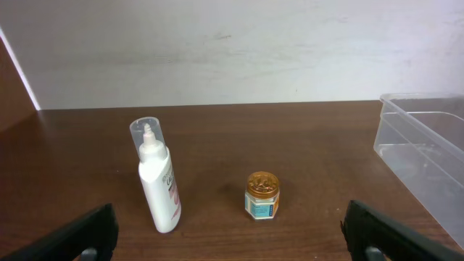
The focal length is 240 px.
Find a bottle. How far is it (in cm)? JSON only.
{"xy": [155, 166], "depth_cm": 24.0}
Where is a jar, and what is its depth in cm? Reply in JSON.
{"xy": [262, 192], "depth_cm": 27.8}
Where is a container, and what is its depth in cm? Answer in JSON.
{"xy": [419, 140], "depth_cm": 30.5}
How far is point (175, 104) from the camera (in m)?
0.632
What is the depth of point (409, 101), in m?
0.381
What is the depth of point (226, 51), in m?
0.559
